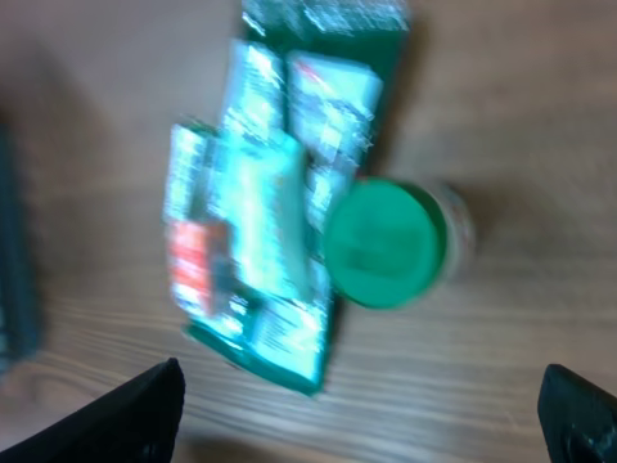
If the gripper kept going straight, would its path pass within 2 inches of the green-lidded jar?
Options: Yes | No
Yes
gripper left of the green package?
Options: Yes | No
No
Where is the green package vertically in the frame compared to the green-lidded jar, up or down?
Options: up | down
up
